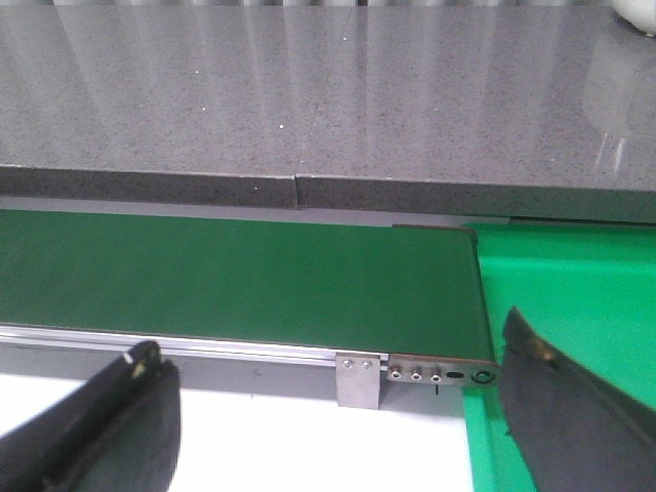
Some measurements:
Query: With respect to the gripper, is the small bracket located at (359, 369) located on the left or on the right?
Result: Right
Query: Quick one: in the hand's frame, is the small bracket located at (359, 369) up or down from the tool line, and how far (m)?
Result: Down 0.159 m
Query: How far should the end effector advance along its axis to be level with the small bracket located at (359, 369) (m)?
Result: 0.225 m
